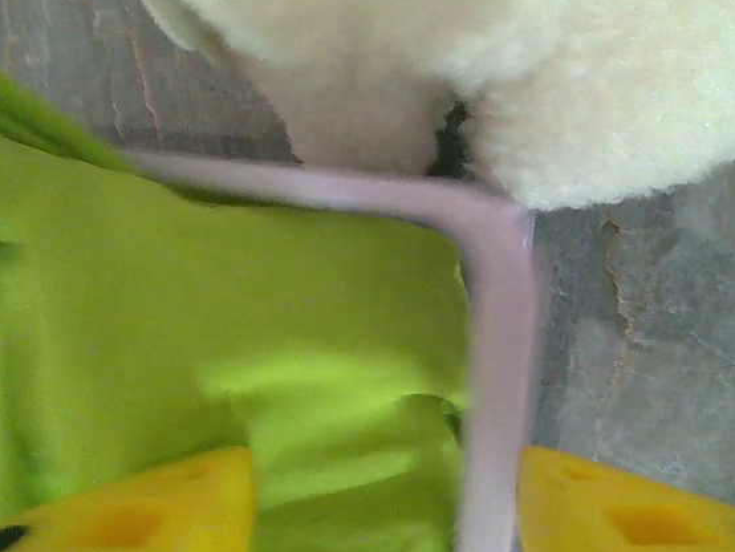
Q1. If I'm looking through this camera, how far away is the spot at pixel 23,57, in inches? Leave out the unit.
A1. 10.1

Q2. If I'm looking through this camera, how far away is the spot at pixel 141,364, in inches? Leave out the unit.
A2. 3.7

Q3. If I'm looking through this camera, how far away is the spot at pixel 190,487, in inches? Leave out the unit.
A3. 3.0

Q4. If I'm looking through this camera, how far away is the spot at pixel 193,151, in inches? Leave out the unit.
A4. 8.8

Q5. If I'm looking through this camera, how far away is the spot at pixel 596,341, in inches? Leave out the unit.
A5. 6.6

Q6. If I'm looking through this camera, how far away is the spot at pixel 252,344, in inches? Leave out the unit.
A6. 3.8

